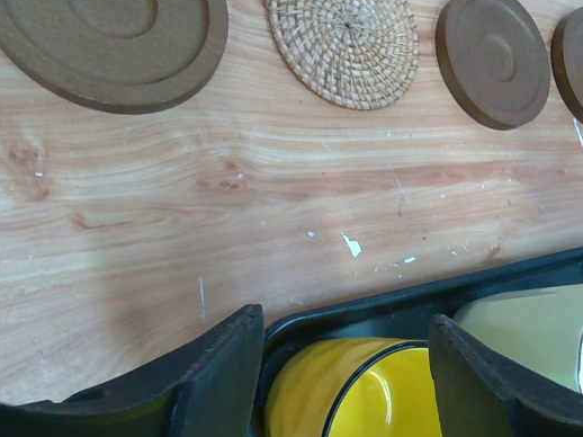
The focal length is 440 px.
Q: how far are the fingertips from the yellow cup (centimeters)? Just the number. 11.9
I need the approach-axis distance from the fingertips to the woven coaster @ [348, 43]. [centimeters] Just the number. 20.0
Does the ray from the fingers go within 2 cm of the woven coaster @ [348, 43]? (yes/no) yes
